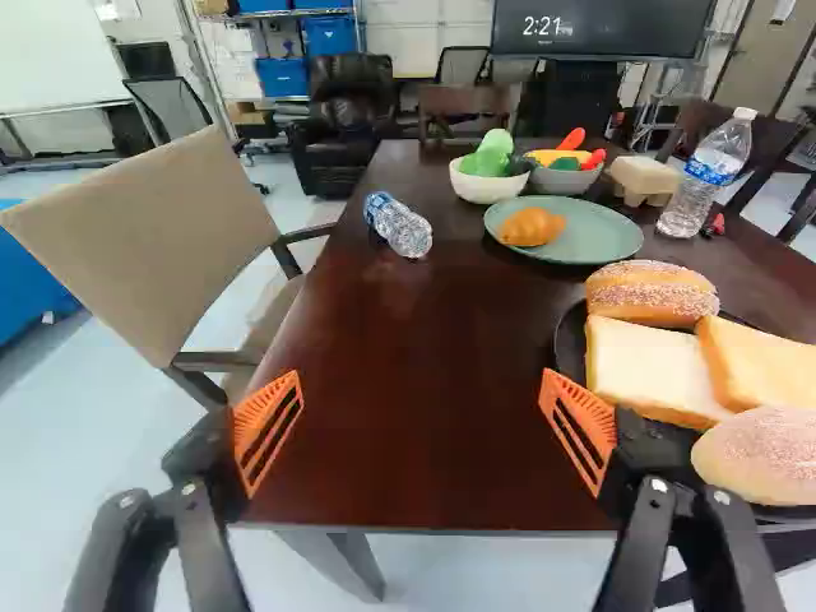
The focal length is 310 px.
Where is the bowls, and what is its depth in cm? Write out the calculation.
Location: (485, 188)
Edges: (450, 176), (519, 191)
Size in the image = sqrt((519 - 450)^2 + (191 - 176)^2) = 71 px
Physical size: about 13.8 cm
Distance = focal length * physical size / size in the image = 310 * 13.8 / 71 = 60.3 cm
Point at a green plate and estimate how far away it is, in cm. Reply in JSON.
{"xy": [601, 235], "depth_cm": 51.2}
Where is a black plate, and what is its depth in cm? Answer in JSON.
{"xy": [569, 344], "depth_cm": 32.0}
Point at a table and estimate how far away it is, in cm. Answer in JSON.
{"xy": [427, 344], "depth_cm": 32.7}
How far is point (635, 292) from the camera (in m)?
0.31
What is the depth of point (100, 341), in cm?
134.5
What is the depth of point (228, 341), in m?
1.32
